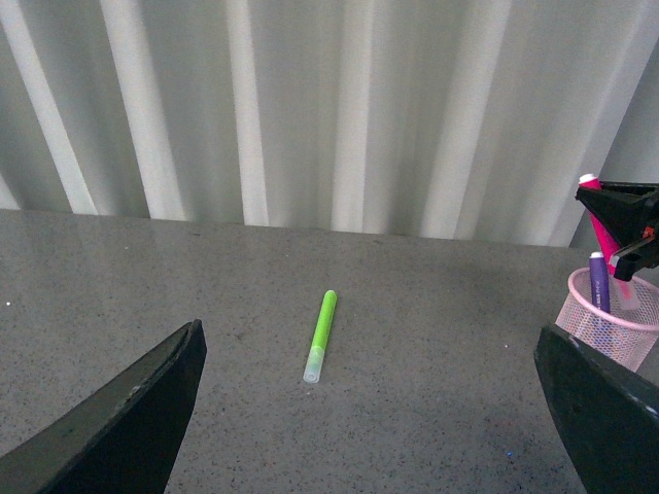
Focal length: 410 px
how far the pink pen from gripper fingers
(Unit: millimeters) Answer in a sentence.
Answer: The fingertips are 440 millimeters from the pink pen.
